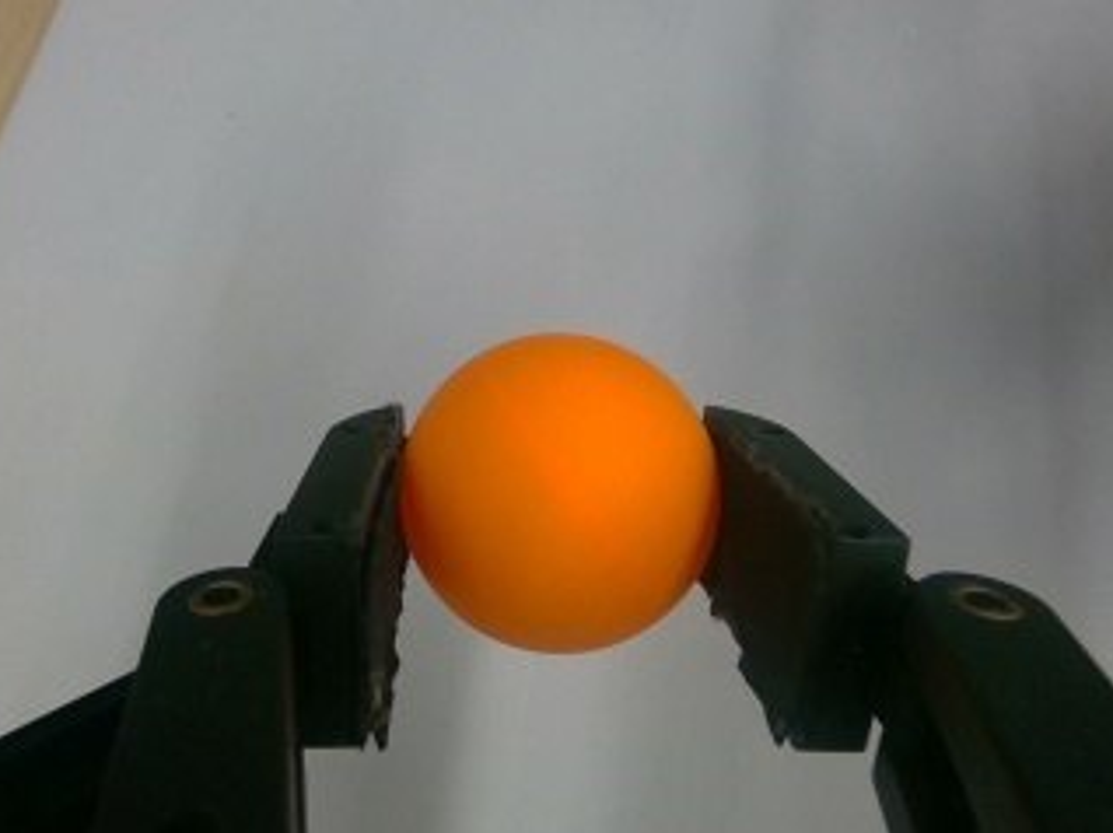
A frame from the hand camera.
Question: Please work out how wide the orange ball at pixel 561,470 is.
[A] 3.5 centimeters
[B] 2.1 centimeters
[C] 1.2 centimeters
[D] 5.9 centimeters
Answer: [A] 3.5 centimeters

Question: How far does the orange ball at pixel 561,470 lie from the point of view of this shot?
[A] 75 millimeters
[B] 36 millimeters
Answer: [A] 75 millimeters

